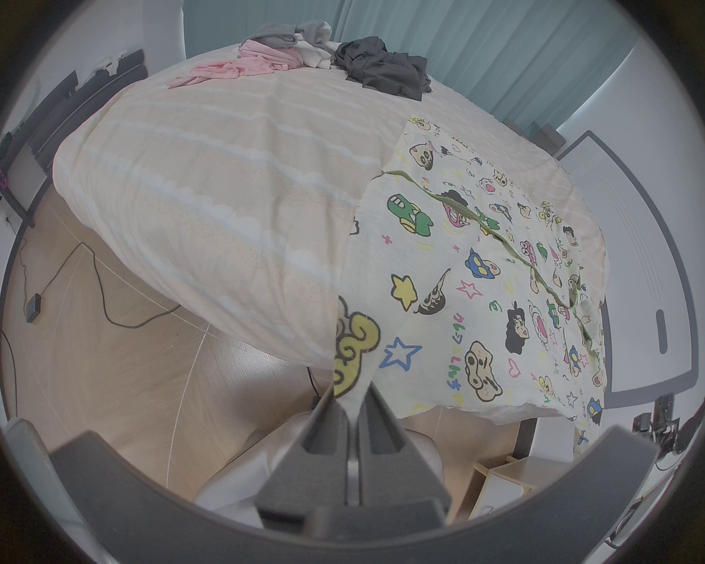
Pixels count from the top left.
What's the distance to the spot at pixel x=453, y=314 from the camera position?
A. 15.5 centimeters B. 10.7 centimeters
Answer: A. 15.5 centimeters
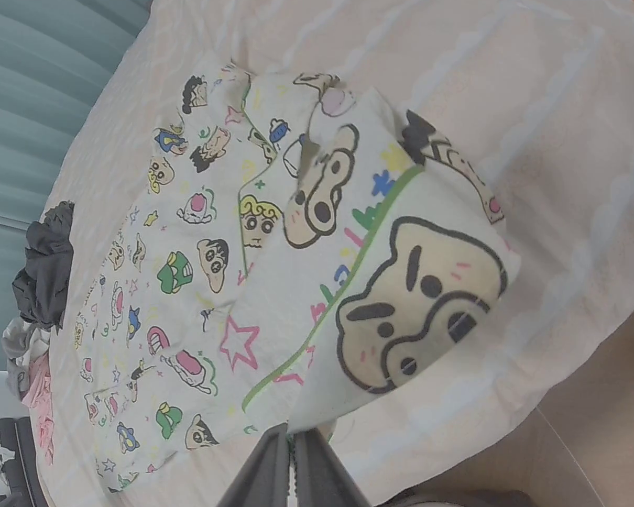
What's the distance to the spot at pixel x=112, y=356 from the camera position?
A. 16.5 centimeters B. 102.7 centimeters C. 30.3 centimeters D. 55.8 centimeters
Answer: C. 30.3 centimeters
